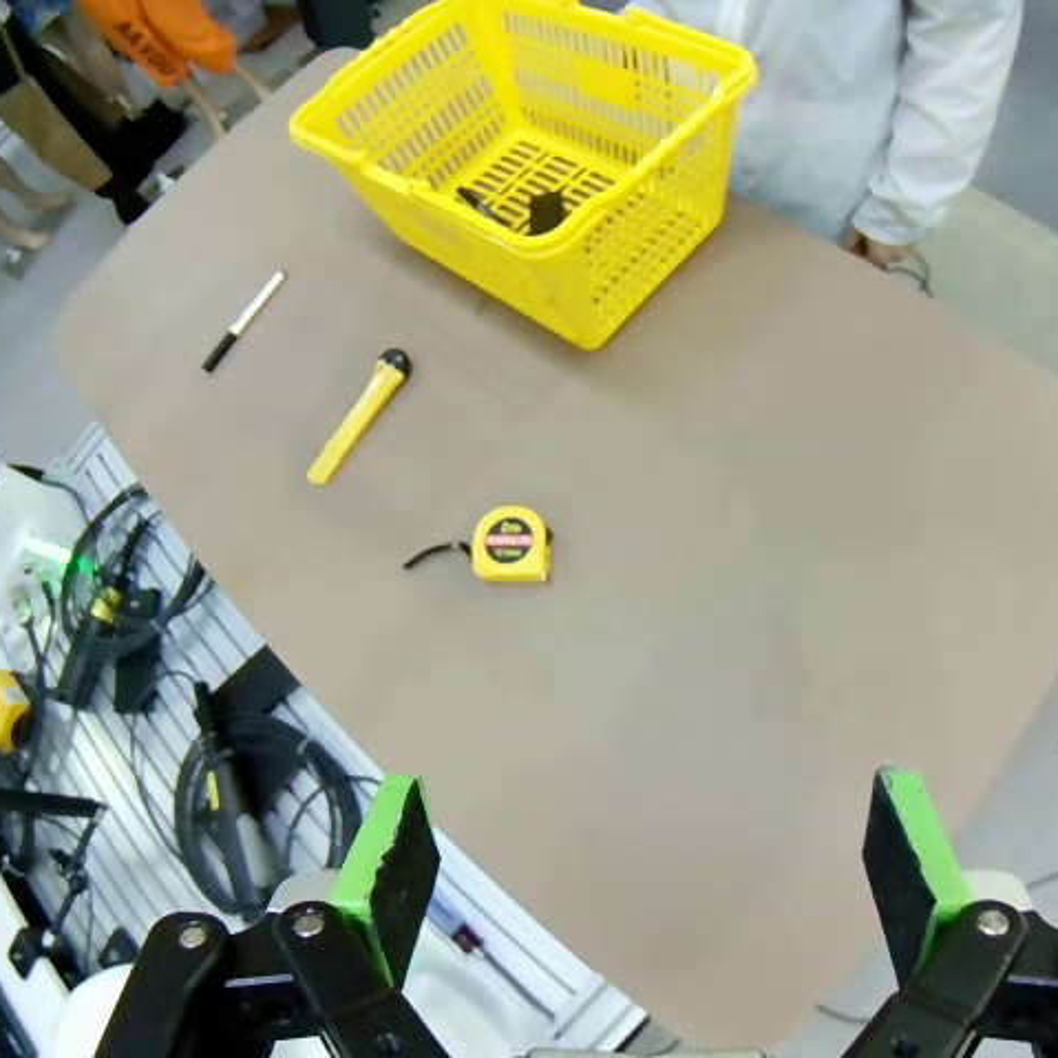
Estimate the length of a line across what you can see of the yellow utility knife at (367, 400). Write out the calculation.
Actual size ~ 14.0 cm
Edges: (309, 477), (403, 354)
Size in the image = sqrt((403 - 309)**2 + (477 - 354)**2) = 155 px
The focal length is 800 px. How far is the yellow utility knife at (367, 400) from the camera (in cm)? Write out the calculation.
Distance = focal length * actual size / size in the image = 800 * 14.0 / 155 = 72.3 cm
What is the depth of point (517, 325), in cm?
70.8
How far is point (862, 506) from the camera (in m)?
0.60
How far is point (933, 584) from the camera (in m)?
0.57
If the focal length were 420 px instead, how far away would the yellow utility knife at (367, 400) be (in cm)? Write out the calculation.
Distance = focal length * actual size / size in the image = 420 * 14.0 / 155 = 37.9 cm
